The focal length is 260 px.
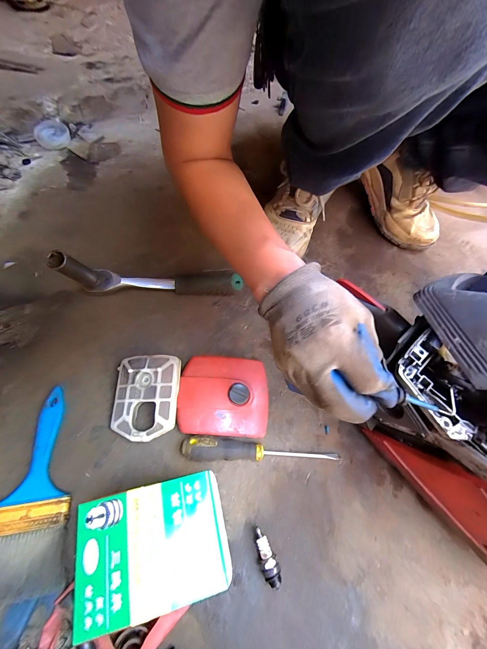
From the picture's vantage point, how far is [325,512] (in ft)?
0.96

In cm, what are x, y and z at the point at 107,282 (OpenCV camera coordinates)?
(-21.2, -6.5, 40.8)

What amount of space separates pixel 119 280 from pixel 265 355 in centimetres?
25.5

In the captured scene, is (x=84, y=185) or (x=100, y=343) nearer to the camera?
(x=100, y=343)

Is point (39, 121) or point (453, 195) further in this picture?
point (453, 195)

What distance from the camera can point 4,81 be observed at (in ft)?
1.59

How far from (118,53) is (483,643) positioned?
1113 millimetres

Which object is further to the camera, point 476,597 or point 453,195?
point 453,195

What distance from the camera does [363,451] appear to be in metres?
0.32

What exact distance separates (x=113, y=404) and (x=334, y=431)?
28.5 cm

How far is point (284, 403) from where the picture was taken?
35.3 cm

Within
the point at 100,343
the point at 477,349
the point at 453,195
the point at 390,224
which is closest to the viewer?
the point at 477,349

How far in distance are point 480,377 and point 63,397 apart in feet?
1.43

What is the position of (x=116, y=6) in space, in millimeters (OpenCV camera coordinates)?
(-313, -783, 645)

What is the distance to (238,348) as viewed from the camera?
393 mm

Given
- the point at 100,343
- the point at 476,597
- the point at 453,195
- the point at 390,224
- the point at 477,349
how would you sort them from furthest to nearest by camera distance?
the point at 453,195, the point at 390,224, the point at 100,343, the point at 476,597, the point at 477,349

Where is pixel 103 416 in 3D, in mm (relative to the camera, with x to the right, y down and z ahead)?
(-178, 118, 334)

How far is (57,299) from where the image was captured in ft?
1.32

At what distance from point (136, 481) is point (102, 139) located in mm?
640

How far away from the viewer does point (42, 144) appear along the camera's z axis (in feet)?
1.67

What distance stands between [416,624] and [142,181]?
2.455 feet

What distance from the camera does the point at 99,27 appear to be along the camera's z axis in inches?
24.67

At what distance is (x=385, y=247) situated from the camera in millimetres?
506
